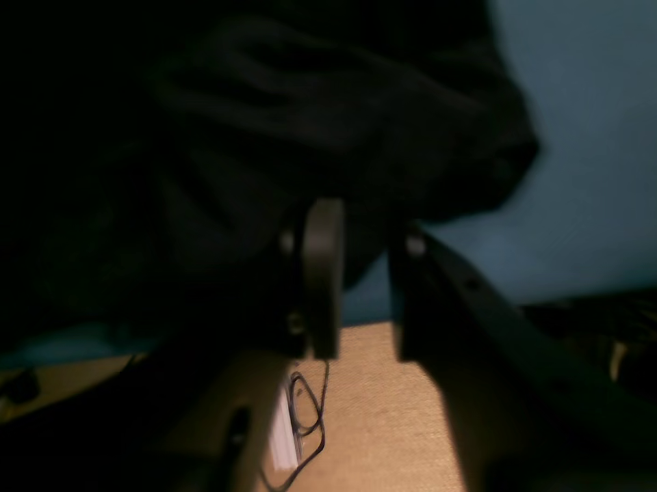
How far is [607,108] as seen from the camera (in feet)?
0.557

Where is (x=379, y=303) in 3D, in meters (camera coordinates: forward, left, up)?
(0.186, -0.026, -0.029)

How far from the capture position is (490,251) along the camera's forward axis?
180mm

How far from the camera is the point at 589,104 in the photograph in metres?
0.171

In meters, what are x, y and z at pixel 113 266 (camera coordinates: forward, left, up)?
(0.179, 0.097, -0.009)

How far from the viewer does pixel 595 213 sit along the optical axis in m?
0.172

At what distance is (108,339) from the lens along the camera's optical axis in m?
0.182

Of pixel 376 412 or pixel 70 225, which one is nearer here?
pixel 70 225

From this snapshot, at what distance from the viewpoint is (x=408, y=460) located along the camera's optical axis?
0.941 m

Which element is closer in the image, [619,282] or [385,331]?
[619,282]

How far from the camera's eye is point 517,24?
176 mm

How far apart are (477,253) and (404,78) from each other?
0.292ft

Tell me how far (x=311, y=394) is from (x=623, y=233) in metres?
0.906

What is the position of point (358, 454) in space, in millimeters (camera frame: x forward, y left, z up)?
(956, -80, -535)

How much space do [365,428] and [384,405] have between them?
0.261 feet

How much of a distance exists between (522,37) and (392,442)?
38.62 inches

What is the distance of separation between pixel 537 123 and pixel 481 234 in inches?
2.38

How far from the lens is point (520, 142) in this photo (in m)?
0.167

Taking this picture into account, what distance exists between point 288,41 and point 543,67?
12.2 cm

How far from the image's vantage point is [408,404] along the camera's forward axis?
936mm
